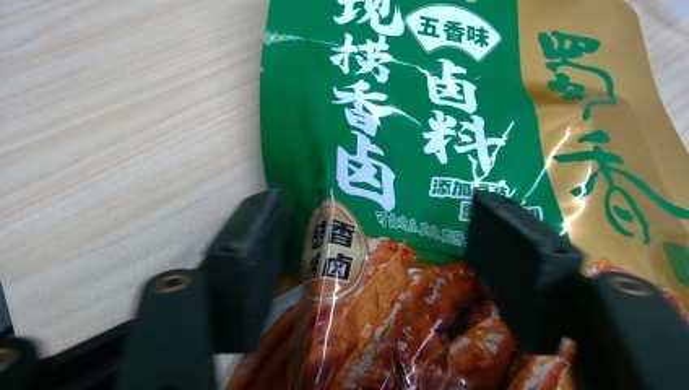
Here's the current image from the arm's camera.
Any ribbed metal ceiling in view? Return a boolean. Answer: False
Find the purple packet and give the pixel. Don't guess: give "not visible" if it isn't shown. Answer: not visible
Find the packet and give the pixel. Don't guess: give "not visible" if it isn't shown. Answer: (423, 122)
